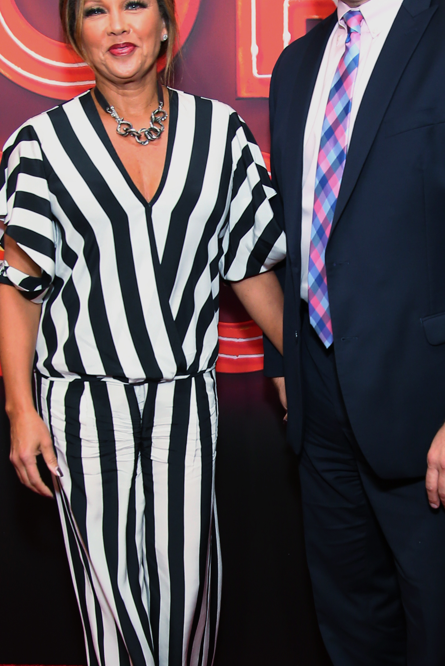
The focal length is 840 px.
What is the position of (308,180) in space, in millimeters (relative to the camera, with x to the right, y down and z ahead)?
(167, -294, 1632)

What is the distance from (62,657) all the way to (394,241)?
1605 mm

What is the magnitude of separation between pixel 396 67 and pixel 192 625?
123 centimetres

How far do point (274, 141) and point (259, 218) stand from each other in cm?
16

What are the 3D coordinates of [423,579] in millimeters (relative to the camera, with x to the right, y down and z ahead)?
(385, 473, 1564)

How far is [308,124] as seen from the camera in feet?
5.46

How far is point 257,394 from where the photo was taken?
220cm

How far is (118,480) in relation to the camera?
1.71 meters

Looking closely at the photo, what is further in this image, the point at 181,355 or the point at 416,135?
the point at 181,355

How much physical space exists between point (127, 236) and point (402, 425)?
633mm

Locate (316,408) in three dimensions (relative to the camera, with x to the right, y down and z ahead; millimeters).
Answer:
(192, 155, 1708)

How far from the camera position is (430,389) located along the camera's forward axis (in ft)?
4.95

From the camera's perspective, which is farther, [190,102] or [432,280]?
[190,102]

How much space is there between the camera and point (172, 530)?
1772mm

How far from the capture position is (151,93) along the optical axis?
1.72 m

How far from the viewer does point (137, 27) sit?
1632 millimetres

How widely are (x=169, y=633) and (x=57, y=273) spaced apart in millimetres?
810

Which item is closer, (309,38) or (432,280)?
(432,280)

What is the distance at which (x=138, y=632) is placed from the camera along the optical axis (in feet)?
5.71

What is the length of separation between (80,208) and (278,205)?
420mm

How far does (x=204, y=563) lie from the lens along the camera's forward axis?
6.04 feet
